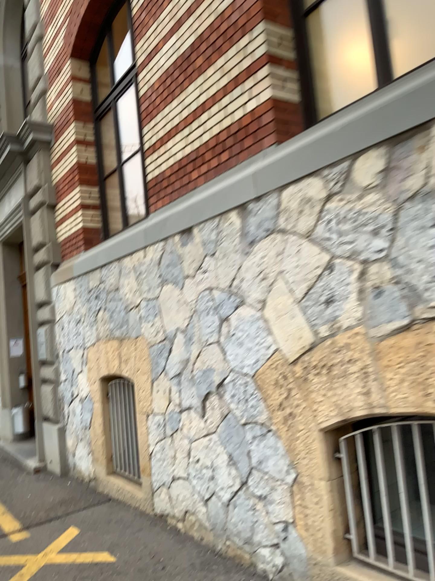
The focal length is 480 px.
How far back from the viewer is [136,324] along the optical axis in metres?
4.46

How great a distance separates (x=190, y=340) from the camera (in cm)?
358

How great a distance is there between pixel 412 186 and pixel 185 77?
2.33m

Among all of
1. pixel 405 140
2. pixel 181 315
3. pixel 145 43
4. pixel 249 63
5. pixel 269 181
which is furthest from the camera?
pixel 145 43

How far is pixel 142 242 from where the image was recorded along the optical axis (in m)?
4.23

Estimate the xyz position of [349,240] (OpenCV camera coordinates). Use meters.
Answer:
(0.64, -0.21, 2.33)

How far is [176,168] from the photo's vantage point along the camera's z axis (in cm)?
388

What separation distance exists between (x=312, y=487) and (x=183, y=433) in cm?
137

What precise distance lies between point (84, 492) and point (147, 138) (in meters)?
3.55

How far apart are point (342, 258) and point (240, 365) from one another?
3.46 feet

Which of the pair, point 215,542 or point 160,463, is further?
point 160,463

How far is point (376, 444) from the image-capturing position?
243cm

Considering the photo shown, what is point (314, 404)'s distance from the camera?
99.9 inches

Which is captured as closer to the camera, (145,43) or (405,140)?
(405,140)

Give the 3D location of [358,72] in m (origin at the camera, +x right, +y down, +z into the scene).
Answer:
(0.83, -1.24, 2.82)

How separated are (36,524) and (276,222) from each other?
10.9 feet

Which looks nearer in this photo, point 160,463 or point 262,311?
point 262,311

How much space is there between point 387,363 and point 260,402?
38.0 inches

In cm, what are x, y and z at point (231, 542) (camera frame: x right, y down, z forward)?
(10, 173, 322)

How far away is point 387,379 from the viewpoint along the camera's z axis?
2.15 m

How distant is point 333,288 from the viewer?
95.1 inches

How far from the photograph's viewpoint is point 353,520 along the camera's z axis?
245 centimetres

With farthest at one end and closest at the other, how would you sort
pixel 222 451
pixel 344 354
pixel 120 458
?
pixel 120 458 → pixel 222 451 → pixel 344 354
